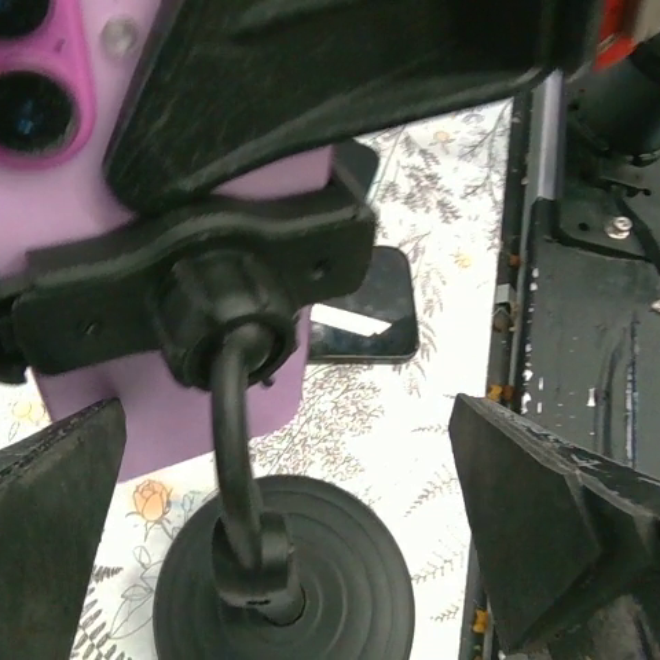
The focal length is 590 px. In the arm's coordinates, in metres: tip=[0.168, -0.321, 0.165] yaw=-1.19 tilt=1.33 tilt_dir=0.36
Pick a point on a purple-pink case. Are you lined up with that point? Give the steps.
Purple-pink case: pixel (40, 200)
Going straight down, the gripper lands at: (284, 410)
Gap right in the picture ≈ -0.046 m
Gap up in the picture ≈ 0.015 m
Picture right, in the arm's axes = (cos(yaw), sin(yaw)) = (cos(-1.19), sin(-1.19)) = (0.372, -0.928)
Picture up, in the arm's axes = (-sin(yaw), cos(yaw)) = (0.928, 0.372)
Move = gap right · picture right + gap up · picture up = -0.046 · (0.372, -0.928) + 0.015 · (0.928, 0.372) = (-0.003, 0.048) m
Goal = tip + move = (0.168, -0.321) + (-0.003, 0.048) = (0.165, -0.273) m
Length of the move = √((-0.003)² + 0.048²) = 0.048 m
Lined up (within 0.02 m)? 0.048 ≥ 0.02, so no
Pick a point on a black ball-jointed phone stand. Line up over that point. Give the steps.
Black ball-jointed phone stand: pixel (263, 560)
Going straight down, the gripper lands at: (284, 410)
Gap right in the picture ≈ -0.005 m
Gap up in the picture ≈ -0.038 m
Picture right, in the arm's axes = (cos(yaw), sin(yaw)) = (cos(-1.19), sin(-1.19)) = (0.372, -0.928)
Picture up, in the arm's axes = (-sin(yaw), cos(yaw)) = (0.928, 0.372)
Move = gap right · picture right + gap up · picture up = -0.005 · (0.372, -0.928) + (-0.038) · (0.928, 0.372) = (-0.037, -0.009) m
Goal = tip + move = (0.168, -0.321) + (-0.037, -0.009) = (0.131, -0.330) m
Length of the move = √((-0.037)² + (-0.009)²) = 0.038 m
Lined up already (within 0.02 m)? 0.038 ≥ 0.02, so no
